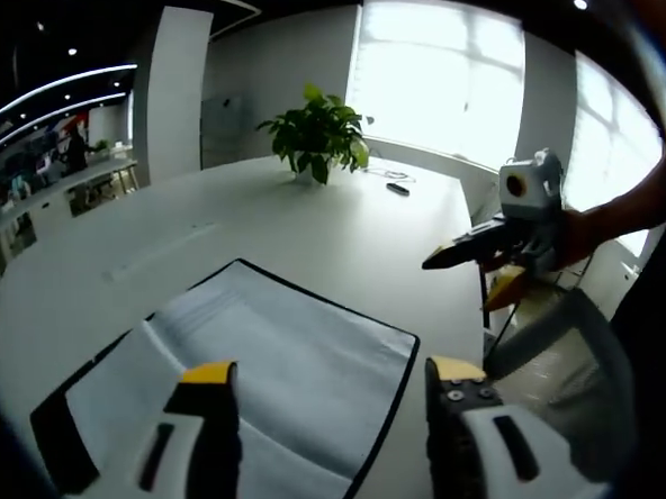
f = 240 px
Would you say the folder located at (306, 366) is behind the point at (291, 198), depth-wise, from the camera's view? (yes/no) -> no
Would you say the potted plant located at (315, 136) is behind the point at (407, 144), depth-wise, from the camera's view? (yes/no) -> no
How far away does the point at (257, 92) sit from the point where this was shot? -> around 246.7 cm
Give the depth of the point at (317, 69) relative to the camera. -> around 209.4 cm
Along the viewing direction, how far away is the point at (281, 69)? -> around 222.8 cm
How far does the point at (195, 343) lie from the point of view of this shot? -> around 21.7 cm
